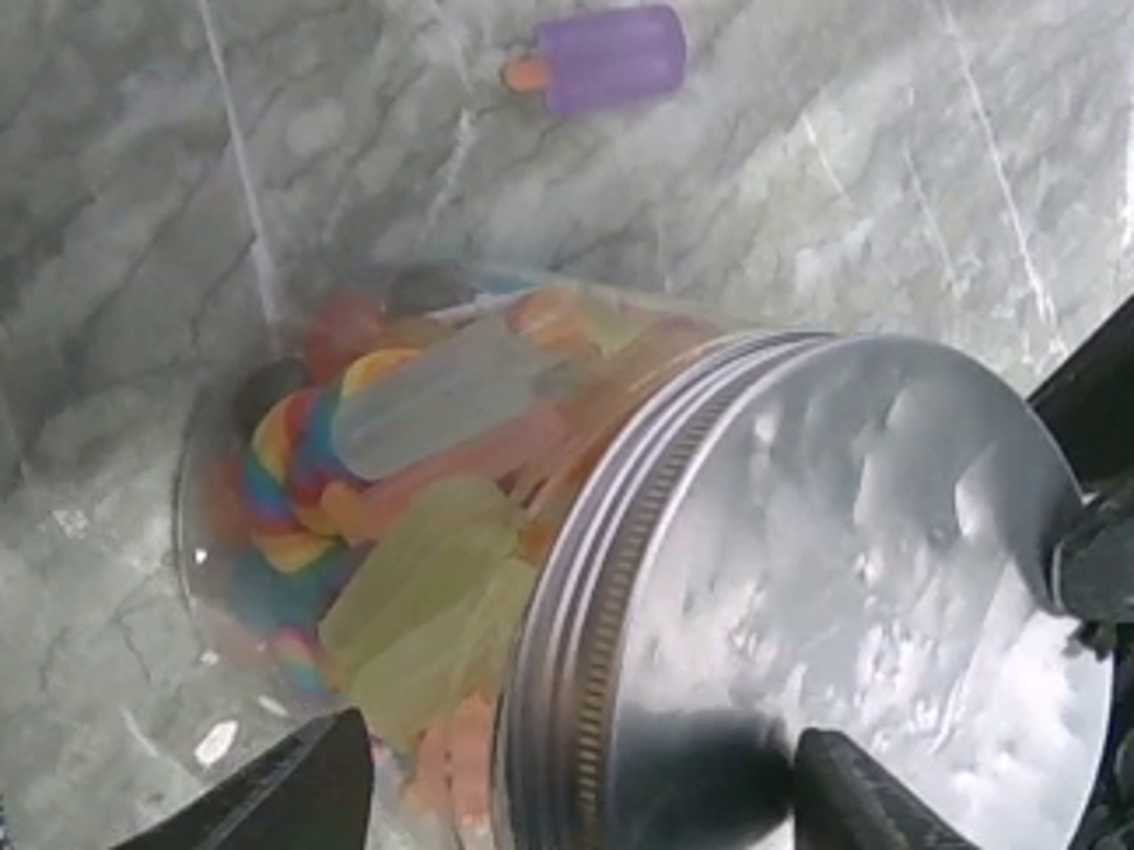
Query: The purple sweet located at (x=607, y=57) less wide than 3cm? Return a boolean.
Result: true
